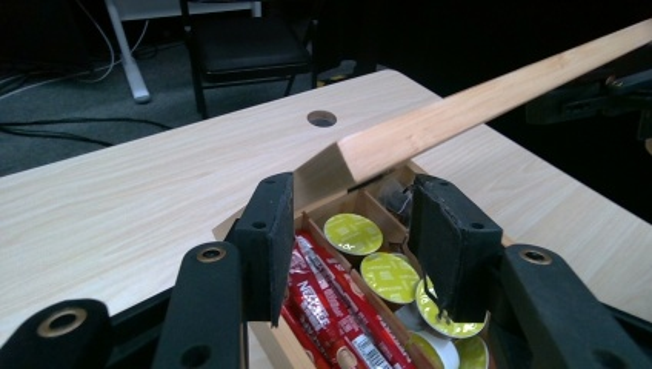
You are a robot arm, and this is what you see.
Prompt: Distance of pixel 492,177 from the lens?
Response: I'd estimate 48.7 centimetres.

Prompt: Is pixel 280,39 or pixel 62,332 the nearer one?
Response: Pixel 62,332, by the look of it.

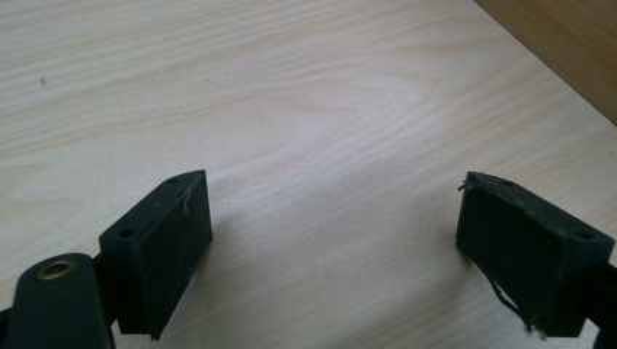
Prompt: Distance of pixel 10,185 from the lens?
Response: I'd estimate 11.1 centimetres.

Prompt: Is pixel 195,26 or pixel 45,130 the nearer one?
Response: Pixel 45,130, by the look of it.

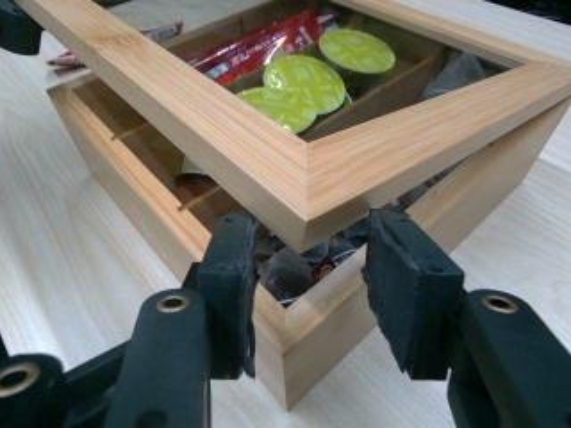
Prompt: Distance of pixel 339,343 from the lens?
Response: I'd estimate 17.5 centimetres.

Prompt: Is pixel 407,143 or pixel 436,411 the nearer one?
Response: Pixel 407,143, by the look of it.

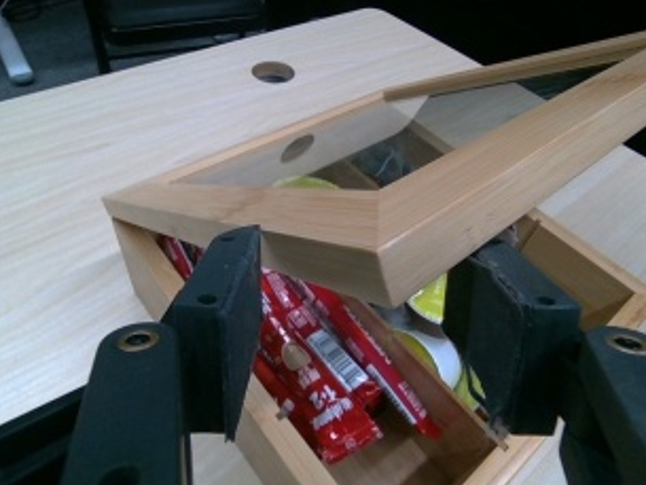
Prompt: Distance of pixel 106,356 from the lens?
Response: I'd estimate 6.5 centimetres.

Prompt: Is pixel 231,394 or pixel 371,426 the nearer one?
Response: Pixel 231,394, by the look of it.

